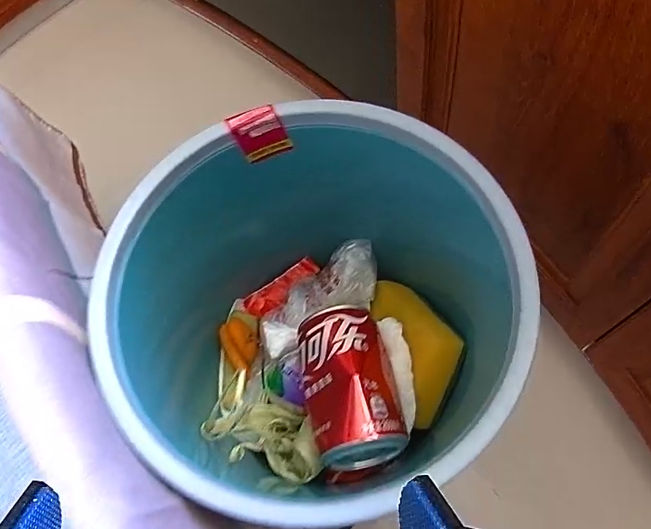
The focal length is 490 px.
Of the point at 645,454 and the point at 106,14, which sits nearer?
the point at 645,454

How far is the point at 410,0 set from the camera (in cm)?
43.1

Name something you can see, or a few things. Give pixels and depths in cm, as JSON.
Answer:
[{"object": "wooden cabinet doors", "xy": [596, 43], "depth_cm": 29.9}]

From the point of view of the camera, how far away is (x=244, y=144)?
296 millimetres

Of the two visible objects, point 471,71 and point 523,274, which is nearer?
point 523,274

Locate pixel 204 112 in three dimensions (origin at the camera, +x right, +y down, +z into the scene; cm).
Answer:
(-21.6, -29.4, 88.0)

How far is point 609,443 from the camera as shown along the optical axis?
576 mm

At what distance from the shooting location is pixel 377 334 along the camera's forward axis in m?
0.316

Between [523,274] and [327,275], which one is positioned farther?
[327,275]

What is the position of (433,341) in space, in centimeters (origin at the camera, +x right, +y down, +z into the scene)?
(7.4, 4.9, 32.5)

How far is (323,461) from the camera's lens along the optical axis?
0.277 meters

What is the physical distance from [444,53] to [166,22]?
0.823 meters

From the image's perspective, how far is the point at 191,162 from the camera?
285mm

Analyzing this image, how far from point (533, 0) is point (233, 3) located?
625 mm

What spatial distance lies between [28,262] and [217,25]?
2.616 feet

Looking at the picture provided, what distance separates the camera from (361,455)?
10.78 inches

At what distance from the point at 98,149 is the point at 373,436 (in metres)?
0.836

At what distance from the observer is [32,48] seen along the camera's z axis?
107.9 cm
